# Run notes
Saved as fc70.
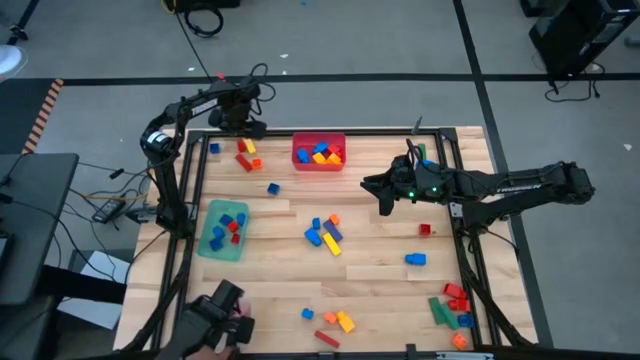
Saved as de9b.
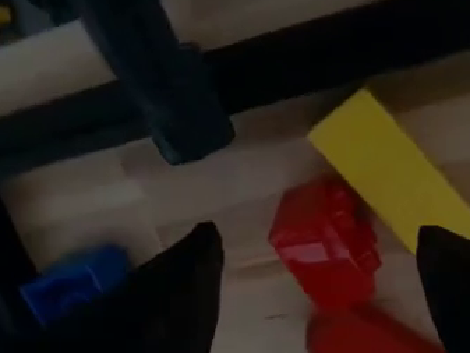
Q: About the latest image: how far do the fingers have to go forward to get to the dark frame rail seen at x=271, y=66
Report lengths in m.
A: 0.038
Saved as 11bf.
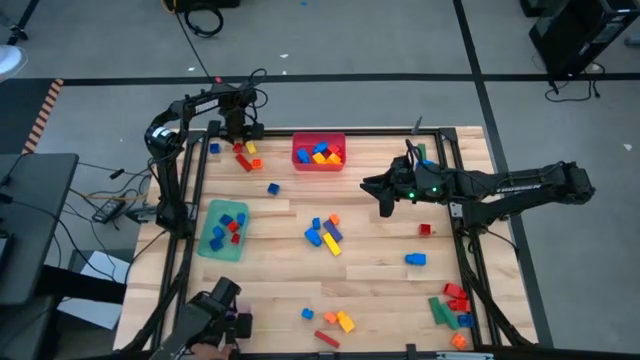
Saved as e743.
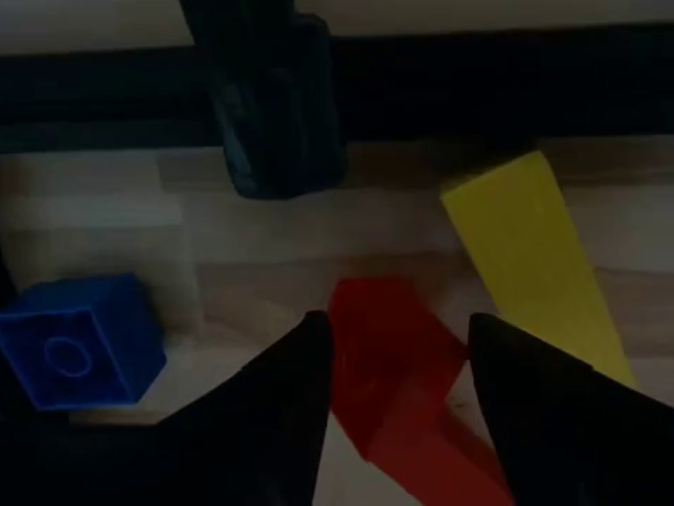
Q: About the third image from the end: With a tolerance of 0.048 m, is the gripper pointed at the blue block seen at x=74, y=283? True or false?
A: False
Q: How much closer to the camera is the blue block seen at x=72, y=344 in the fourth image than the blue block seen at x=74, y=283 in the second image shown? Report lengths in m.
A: 0.043
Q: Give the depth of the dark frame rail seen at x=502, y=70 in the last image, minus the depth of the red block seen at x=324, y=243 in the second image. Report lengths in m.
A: -0.053
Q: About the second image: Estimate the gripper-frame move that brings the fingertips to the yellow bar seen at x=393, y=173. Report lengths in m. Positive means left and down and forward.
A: -0.024, -0.006, 0.035
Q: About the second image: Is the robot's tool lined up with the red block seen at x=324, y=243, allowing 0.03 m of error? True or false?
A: True
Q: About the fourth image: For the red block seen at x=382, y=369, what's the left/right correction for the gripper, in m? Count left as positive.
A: 0.005
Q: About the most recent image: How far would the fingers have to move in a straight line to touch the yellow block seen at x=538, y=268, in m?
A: 0.035
